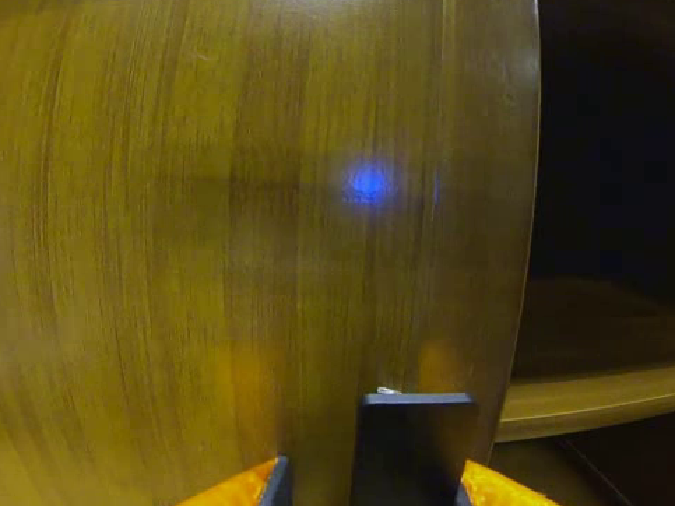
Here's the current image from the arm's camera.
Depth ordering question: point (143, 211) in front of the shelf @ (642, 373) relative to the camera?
yes
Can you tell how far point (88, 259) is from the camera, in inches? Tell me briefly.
The distance from the camera to point (88, 259) is 5 inches.
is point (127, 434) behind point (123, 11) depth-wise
yes
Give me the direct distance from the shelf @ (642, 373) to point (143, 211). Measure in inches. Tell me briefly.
The shelf @ (642, 373) and point (143, 211) sit about 10 inches from each other.
